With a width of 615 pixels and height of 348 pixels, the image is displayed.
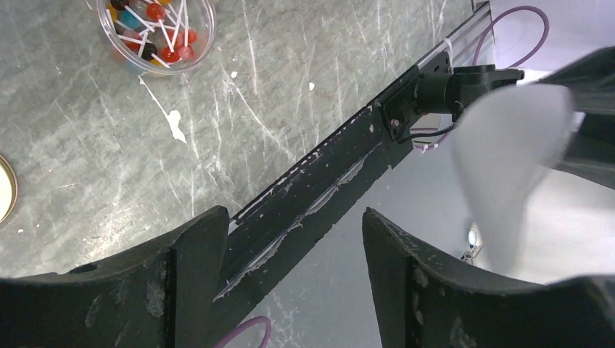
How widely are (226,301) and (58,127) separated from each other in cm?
25.1

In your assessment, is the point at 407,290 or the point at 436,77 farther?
the point at 436,77

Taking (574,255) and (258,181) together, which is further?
(574,255)

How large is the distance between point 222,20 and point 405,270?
0.319 meters

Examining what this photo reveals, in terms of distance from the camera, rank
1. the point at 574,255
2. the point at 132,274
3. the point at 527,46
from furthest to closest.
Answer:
the point at 574,255
the point at 527,46
the point at 132,274

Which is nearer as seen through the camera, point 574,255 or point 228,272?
point 228,272

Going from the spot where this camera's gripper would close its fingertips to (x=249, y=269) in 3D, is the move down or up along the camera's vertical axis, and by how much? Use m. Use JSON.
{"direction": "down", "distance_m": 0.098}

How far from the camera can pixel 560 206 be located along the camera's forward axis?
1017 millimetres

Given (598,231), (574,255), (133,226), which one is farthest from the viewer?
(574,255)

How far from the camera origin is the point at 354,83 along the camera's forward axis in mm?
447

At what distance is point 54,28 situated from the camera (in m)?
0.242

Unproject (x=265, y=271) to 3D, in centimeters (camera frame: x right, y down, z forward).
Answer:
(-5.3, 12.3, 40.4)

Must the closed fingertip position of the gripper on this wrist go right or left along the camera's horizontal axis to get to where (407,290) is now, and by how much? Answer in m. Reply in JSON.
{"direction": "right", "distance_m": 0.033}

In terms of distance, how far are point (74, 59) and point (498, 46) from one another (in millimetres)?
763

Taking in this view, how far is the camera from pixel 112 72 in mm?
270

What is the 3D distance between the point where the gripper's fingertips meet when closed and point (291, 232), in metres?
0.276

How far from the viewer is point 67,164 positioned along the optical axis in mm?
262

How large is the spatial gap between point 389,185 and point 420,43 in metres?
0.244

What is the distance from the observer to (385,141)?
504mm

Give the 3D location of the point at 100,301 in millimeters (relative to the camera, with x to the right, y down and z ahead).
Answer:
(-38, 23, 58)

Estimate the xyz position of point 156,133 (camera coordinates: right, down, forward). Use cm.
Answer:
(-14.5, -4.1, 30.1)

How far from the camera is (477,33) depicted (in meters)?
0.629

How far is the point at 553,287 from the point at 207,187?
333mm

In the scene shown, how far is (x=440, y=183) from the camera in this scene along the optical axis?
2.093 feet

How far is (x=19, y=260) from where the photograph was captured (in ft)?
0.834

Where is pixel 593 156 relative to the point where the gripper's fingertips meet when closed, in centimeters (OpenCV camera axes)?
(16.4, -2.8, 2.1)

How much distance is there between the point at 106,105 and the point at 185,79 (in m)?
0.074
